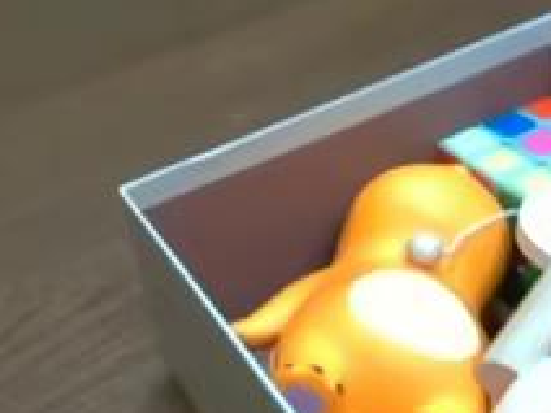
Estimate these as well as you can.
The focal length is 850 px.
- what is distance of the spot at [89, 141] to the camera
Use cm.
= 52.2
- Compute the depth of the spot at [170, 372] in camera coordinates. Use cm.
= 34.6
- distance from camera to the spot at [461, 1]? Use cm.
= 60.1
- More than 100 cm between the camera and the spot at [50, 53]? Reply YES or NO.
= NO
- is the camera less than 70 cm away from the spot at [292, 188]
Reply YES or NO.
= YES
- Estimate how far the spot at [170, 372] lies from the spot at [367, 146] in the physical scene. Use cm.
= 12.1
